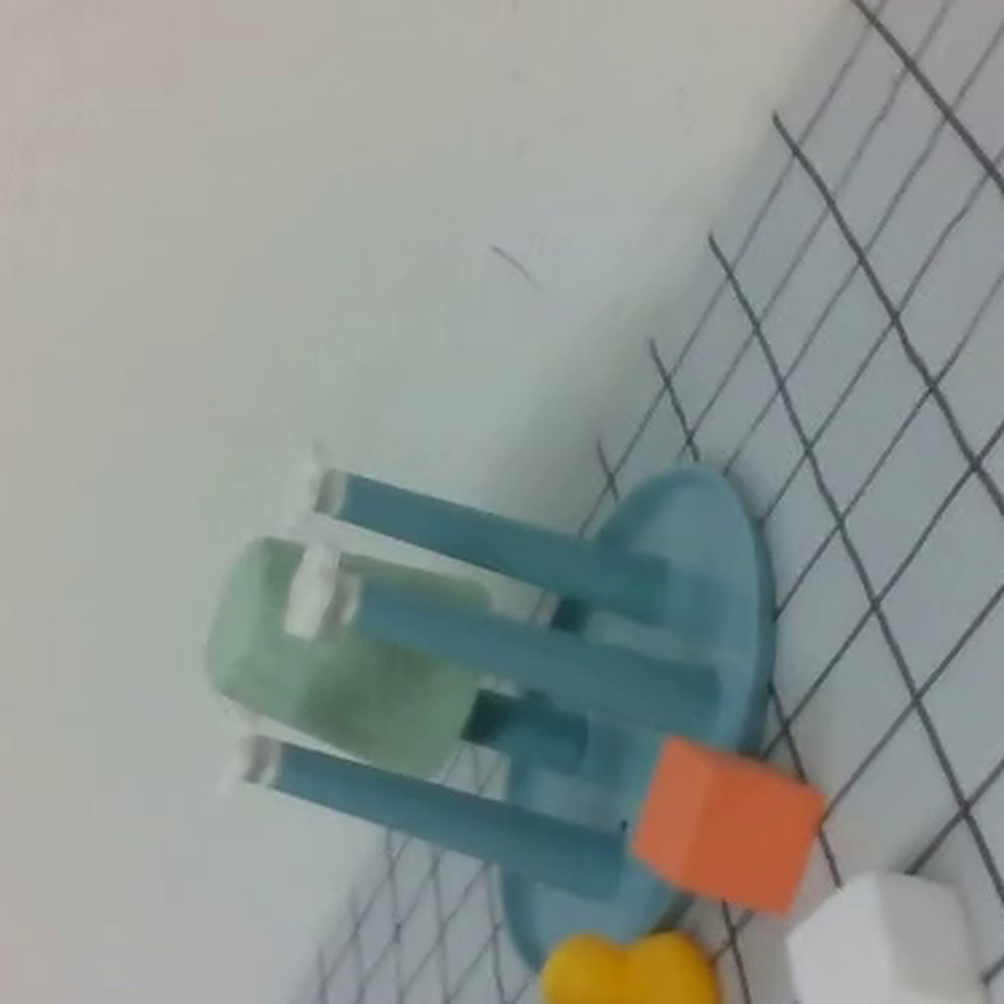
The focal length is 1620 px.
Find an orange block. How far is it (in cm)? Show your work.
Pixel: (728, 830)
Edges: (646, 803), (808, 852)
Size in pixels = sqrt((808 - 646)^2 + (852 - 803)^2) = 169 px
True size ≈ 4.1 cm
Depth = focal length * true size / size in pixels = 1620 * 4.1 / 169 = 39.3 cm
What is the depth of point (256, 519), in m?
0.618
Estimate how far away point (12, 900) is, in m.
0.742
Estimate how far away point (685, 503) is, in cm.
50.1
